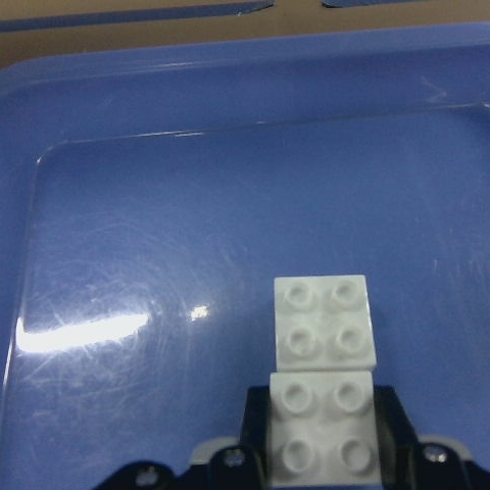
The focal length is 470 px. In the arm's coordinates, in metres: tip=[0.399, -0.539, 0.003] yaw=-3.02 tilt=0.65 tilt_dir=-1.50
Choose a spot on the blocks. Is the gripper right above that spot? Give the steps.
Blocks: at (323, 398)
Going straight down, the gripper lands at: (320, 415)
Offset right in the image: about -0.001 m
Offset up in the image: about 0.001 m
Image right, in the arm's axes = (cos(yaw), sin(yaw)) = (cos(-3.02), sin(-3.02)) = (-0.993, -0.121)
Image up, in the arm's axes = (-sin(yaw), cos(yaw)) = (0.121, -0.993)
Move = offset right * image right + offset up * image up = -0.001 * (-0.993, -0.121) + 0.001 * (0.121, -0.993) = (0.001, -0.001) m
Goal = tip + move = (0.399, -0.539) + (0.001, -0.001) = (0.400, -0.540) m
Length of the move = sqrt(0.001^2 + (-0.001)^2) = 0.001 m
Lined up (within 0.02 m)? 0.001 < 0.02, so yes
